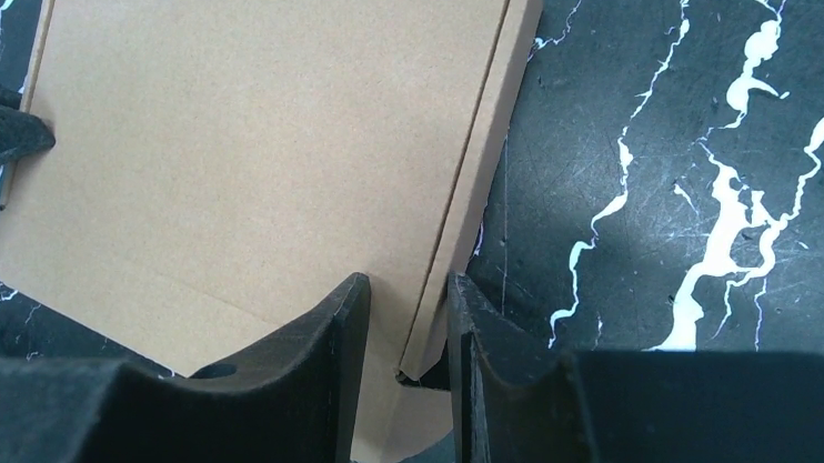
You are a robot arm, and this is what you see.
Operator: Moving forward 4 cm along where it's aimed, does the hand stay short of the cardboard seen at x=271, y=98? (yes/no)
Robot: yes
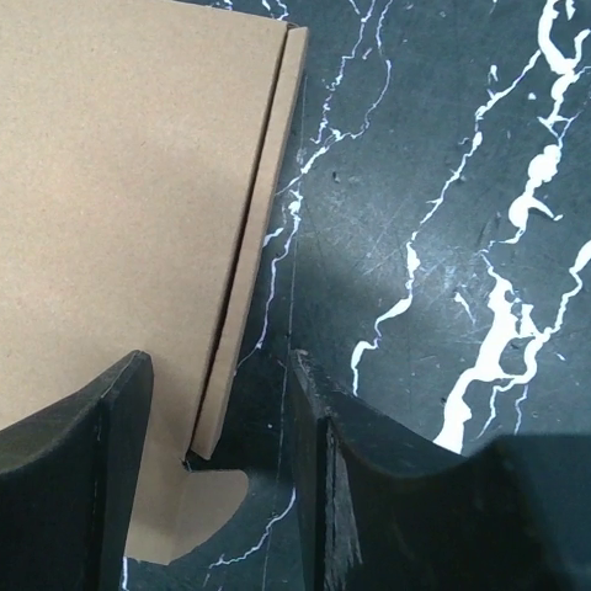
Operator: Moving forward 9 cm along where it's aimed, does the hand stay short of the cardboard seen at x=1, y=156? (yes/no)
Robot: no
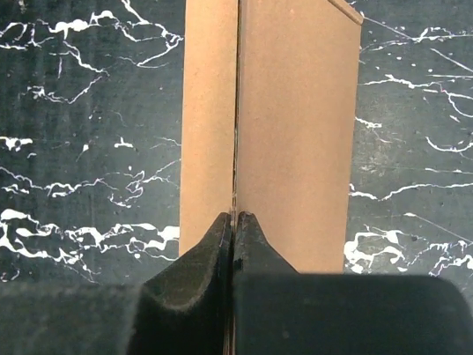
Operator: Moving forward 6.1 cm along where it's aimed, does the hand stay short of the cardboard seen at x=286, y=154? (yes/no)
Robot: no
